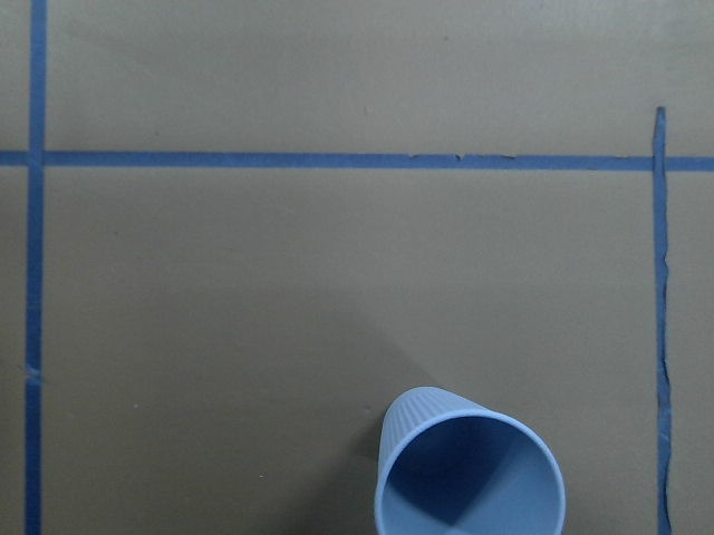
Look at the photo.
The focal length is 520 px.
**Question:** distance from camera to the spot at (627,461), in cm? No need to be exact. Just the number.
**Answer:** 34

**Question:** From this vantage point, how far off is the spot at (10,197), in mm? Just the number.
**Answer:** 323

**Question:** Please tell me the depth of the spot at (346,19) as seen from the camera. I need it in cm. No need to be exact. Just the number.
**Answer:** 34

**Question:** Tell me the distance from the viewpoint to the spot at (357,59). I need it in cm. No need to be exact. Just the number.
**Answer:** 34

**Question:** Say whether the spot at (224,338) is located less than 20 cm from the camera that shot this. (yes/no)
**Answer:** no

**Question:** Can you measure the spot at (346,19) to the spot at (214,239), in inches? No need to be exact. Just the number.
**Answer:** 7

